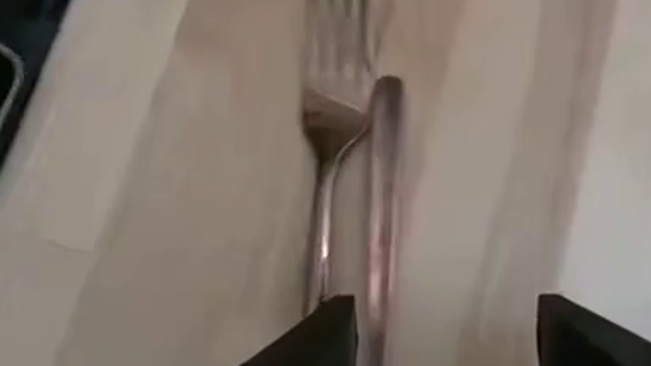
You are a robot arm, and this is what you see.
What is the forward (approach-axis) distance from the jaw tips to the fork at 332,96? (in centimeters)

8.3 centimeters

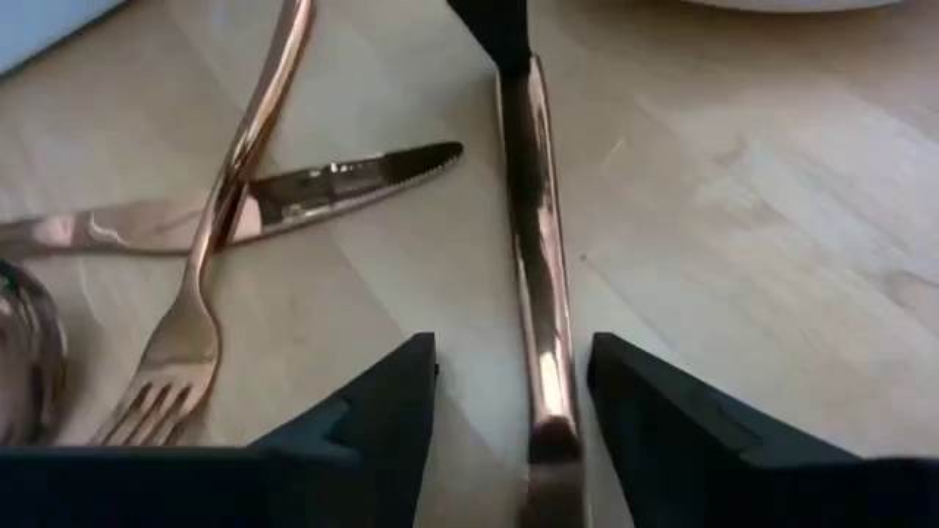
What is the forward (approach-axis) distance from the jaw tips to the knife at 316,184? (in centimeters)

3.6 centimeters

